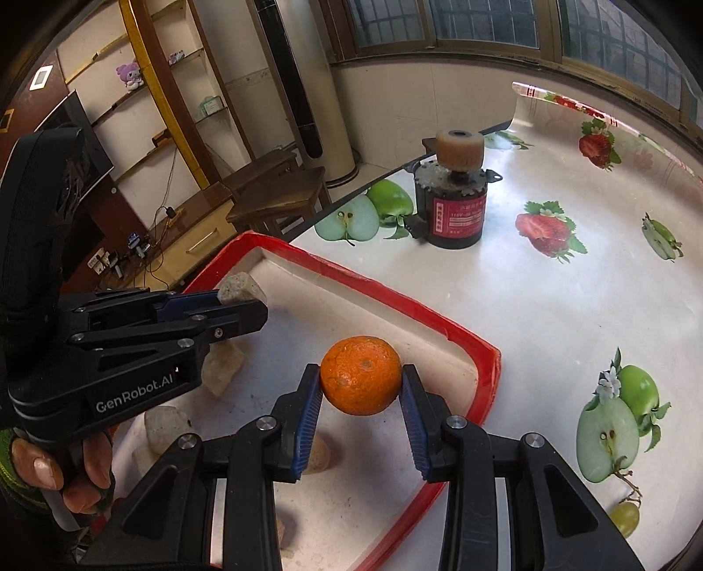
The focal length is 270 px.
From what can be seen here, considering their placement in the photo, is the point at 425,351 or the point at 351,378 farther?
the point at 425,351

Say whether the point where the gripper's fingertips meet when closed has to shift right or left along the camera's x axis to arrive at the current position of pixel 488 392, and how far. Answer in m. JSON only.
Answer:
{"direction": "right", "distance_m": 0.060}

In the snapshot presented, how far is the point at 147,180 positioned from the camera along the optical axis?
126.4 cm

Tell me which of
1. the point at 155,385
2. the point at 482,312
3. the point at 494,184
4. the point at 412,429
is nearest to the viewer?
the point at 155,385

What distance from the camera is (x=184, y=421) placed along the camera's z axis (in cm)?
13.3

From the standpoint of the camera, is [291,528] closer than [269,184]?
Yes

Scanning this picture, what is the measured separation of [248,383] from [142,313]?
83 mm

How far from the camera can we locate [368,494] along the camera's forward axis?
115 mm

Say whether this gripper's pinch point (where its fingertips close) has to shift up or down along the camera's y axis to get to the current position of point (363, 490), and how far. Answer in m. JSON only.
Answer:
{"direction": "down", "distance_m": 0.062}

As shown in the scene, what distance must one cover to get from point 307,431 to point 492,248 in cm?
19.3

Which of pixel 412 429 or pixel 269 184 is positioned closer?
pixel 412 429

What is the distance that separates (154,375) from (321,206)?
104.3cm

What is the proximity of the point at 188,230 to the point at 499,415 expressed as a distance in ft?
5.472

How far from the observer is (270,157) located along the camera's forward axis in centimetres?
125.9

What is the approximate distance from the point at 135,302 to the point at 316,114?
174.7 centimetres

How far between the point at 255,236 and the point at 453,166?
15.4 cm

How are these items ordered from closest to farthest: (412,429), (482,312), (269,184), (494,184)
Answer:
(412,429), (482,312), (494,184), (269,184)

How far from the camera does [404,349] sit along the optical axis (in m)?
0.157

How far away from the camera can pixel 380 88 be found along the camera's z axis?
1.264 m

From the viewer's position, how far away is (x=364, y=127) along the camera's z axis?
5.373 ft

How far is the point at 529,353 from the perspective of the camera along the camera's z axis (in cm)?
14.4

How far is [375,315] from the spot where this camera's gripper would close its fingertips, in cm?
5.0

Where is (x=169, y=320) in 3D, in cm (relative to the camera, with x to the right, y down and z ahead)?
(-11.0, 1.1, 13.0)

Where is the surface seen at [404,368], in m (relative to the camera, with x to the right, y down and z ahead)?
(0.021, 0.030, 0.117)

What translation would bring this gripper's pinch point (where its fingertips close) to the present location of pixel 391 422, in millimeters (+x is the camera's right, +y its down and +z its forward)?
(17, 28, 6)

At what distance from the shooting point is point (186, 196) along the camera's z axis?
5.060 feet

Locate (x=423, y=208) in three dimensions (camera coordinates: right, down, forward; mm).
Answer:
(50, -71, 194)
